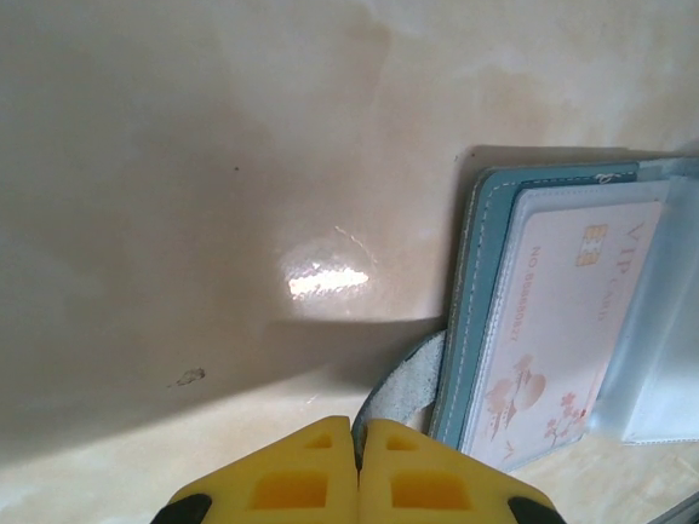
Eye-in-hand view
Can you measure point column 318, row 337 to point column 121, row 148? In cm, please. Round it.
Around 5 cm, point to point.

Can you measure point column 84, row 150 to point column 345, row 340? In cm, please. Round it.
Around 7 cm, point to point.

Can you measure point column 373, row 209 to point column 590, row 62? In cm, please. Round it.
Around 6 cm, point to point.

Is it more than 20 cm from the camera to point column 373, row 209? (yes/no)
No.

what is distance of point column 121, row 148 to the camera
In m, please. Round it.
Depth: 0.08 m.

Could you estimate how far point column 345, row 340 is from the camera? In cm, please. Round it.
The depth is 11 cm.

